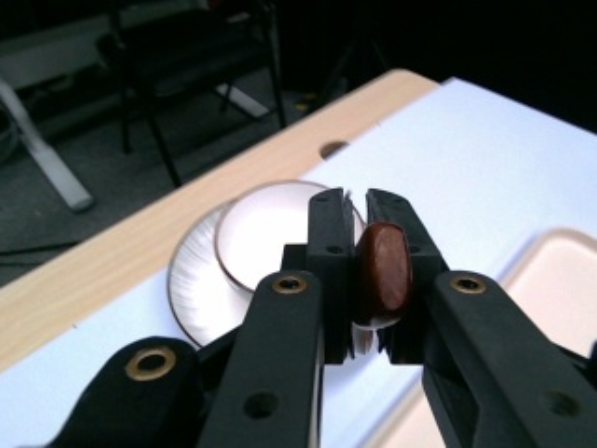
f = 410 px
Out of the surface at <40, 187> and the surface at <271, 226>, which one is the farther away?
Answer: The surface at <40, 187>.
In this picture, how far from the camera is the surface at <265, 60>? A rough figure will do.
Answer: About 118 centimeters.
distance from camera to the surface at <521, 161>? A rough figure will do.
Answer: About 47 centimeters.
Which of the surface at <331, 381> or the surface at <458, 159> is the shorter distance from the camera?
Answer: The surface at <331, 381>.
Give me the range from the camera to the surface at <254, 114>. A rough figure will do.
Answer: About 161 centimeters.
